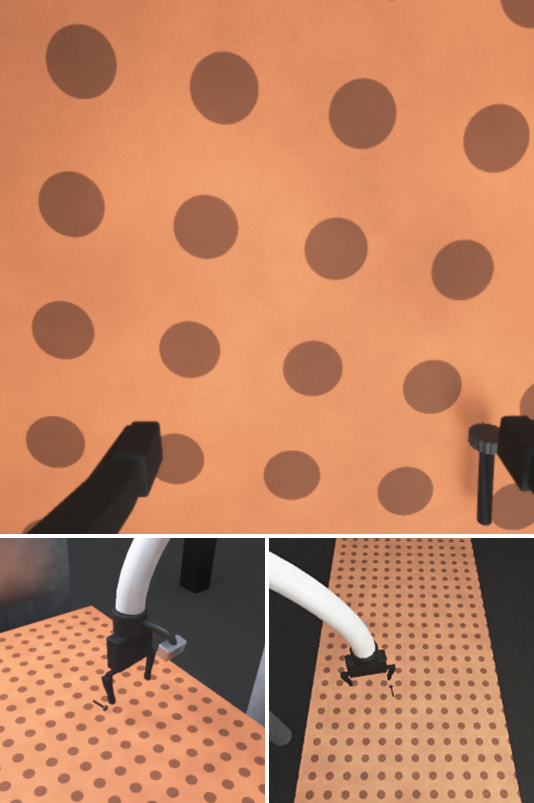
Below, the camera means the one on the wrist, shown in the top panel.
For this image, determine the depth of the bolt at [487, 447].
Roughly 0.144 meters
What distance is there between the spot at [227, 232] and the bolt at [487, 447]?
Roughly 0.107 meters
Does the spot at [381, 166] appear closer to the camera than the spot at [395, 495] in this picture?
Yep
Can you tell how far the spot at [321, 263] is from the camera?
Roughly 0.144 meters
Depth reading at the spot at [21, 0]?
Roughly 0.132 meters
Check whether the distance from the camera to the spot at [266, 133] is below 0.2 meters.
Yep
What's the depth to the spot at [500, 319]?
Roughly 0.146 meters
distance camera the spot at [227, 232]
Roughly 0.143 meters
